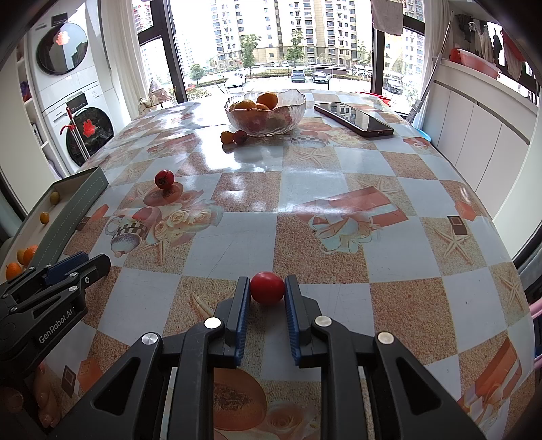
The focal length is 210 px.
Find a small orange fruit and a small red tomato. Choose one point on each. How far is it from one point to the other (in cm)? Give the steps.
Small orange fruit: at (270, 100), depth ~ 29.6 cm
Small red tomato: at (266, 284), depth ~ 11.2 cm
Gap in the image plane ~ 24.7 cm
Depth gap = 29.6 - 11.2 = 18.4 cm
Straight-line distance = sqrt(gap in the image plane**2 + depth gap**2) = sqrt(24.7**2 + 18.4**2) = 30.8 cm
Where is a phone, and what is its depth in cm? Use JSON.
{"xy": [352, 118], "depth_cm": 29.9}
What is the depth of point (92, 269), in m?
0.125
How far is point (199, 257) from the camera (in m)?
0.152
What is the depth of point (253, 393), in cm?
8.8
